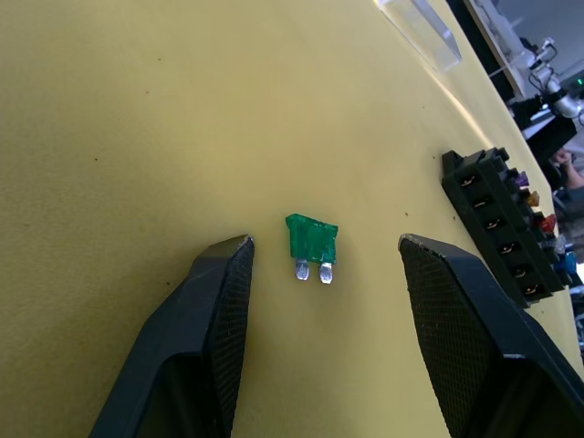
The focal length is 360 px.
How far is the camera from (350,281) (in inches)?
4.70

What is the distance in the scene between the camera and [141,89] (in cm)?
9.7

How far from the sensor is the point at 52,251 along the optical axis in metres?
0.07

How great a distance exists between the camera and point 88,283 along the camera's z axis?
0.234 feet

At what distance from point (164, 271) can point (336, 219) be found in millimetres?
66

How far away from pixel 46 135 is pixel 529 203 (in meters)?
0.23

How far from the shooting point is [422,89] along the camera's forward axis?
27.1 cm

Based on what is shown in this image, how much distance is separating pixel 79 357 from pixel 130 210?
32 mm

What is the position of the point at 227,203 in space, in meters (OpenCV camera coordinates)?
(-0.017, -0.005, 0.101)

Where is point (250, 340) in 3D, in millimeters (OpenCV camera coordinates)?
(-9, 29, 88)

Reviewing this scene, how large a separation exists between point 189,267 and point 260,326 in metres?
0.02

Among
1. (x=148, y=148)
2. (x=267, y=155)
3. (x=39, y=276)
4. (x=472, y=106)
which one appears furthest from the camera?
(x=472, y=106)

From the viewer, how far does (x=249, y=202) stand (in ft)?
0.35

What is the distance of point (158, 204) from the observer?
88mm

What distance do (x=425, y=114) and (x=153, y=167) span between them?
8.45 inches

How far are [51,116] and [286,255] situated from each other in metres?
0.07

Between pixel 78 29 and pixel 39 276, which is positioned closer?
pixel 39 276

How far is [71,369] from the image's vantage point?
0.210ft

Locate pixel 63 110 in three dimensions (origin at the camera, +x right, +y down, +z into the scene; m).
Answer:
(-0.051, -0.025, 0.081)

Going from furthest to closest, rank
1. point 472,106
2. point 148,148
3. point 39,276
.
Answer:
1. point 472,106
2. point 148,148
3. point 39,276

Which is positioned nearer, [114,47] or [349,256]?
[114,47]

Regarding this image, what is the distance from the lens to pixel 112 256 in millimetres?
76

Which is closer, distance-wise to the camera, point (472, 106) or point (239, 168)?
point (239, 168)
